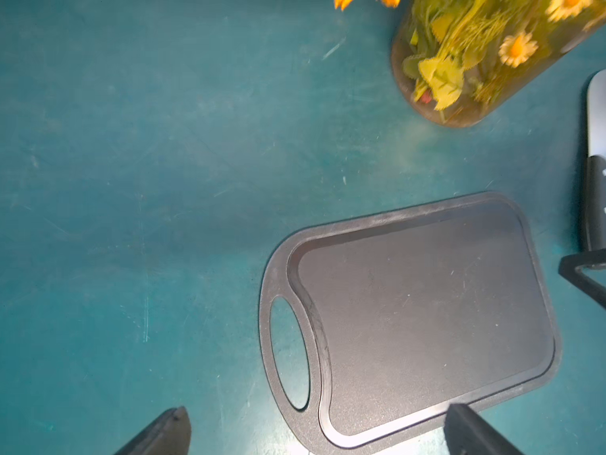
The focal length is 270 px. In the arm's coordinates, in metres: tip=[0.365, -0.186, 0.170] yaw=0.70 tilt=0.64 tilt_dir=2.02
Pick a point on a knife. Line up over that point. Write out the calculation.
Knife: at (605, 164)
Where the gripper would land: (289, 334)
Gap right in the picture ~ 0.371 m
Gap up in the picture ~ 0.175 m
Picture right, in the arm's axes = (cos(yaw), sin(yaw)) = (cos(0.70), sin(0.70)) = (0.765, 0.644)
Picture up, in the arm's axes = (-sin(yaw), cos(yaw)) = (-0.644, 0.765)
Move = gap right * picture right + gap up * picture up = 0.371 * (0.765, 0.644) + 0.175 * (-0.644, 0.765) = (0.171, 0.373) m
Target = tip + move = (0.365, -0.186) + (0.171, 0.373) = (0.536, 0.187) m
Distance to move = sqrt(0.171**2 + 0.373**2) = 0.410 m
Already lined up (within 0.02 m)? 0.410 >= 0.02, so no
